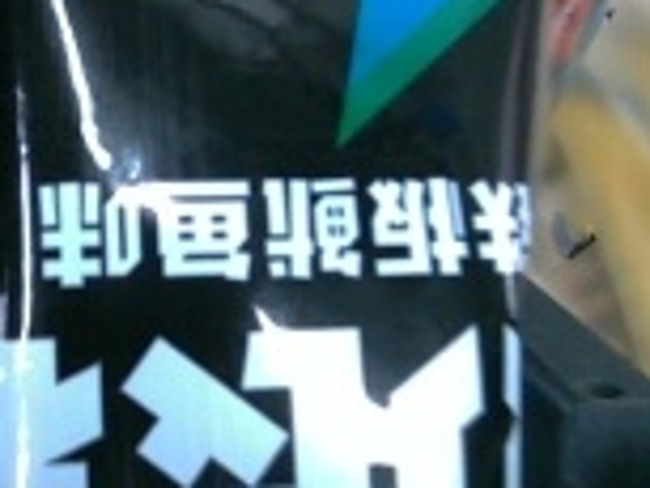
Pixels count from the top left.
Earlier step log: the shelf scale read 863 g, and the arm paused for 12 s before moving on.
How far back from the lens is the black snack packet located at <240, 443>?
0.068 m
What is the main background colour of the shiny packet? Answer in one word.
Black
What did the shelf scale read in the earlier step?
The shelf scale read 863 g.
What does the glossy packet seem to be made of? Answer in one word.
Plastic
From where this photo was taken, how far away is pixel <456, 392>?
0.073 m
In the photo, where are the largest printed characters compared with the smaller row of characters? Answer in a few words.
Below the smaller row
